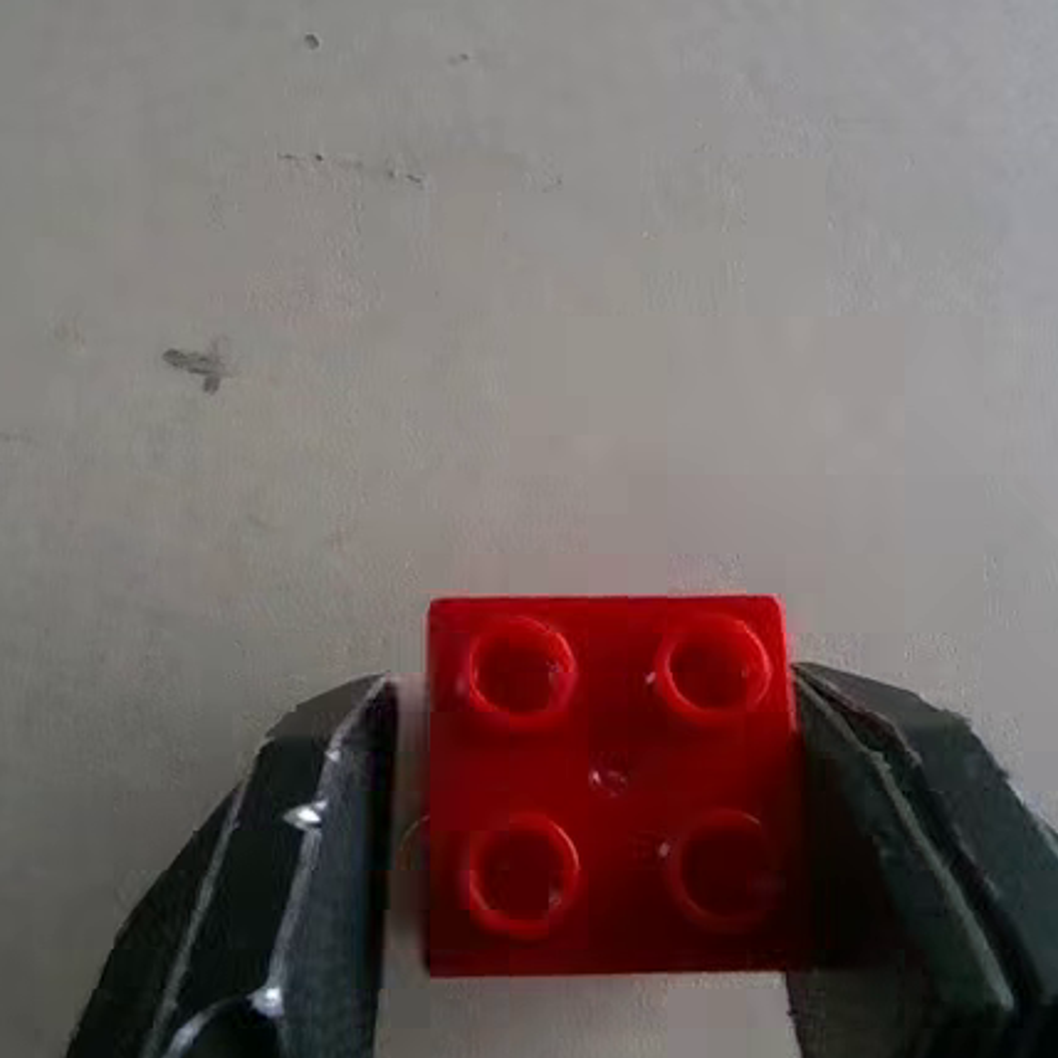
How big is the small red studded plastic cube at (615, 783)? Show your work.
Physical size ≈ 3.1 cm
Opposite edges: (614, 600), (618, 971)
Size in pixels = √((618 - 614)² + (971 - 600)²) = 371 px
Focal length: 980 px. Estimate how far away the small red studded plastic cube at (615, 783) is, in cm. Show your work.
Distance = focal length · physical size / size in pixels = 980 · 3.1 / 371 = 8.2 cm
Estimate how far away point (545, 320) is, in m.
0.133
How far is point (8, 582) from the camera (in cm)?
11.9
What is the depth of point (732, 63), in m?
0.145
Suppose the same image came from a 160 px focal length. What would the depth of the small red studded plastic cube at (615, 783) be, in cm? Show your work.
Distance = focal length · physical size / size in pixels = 160 · 3.1 / 371 = 1.3 cm
